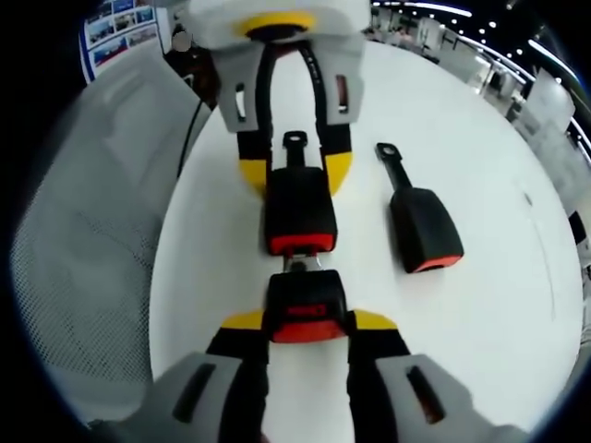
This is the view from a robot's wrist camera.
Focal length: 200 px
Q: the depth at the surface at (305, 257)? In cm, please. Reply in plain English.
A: In camera coordinates, the surface at (305, 257) has a depth of 14.0 cm.
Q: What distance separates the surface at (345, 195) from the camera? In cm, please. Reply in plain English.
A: The surface at (345, 195) sits 17.8 cm from the camera.
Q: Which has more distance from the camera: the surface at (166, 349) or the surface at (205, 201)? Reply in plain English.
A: Comparing the surface at (205, 201) with the surface at (166, 349), the object at greater depth is the surface at (205, 201).
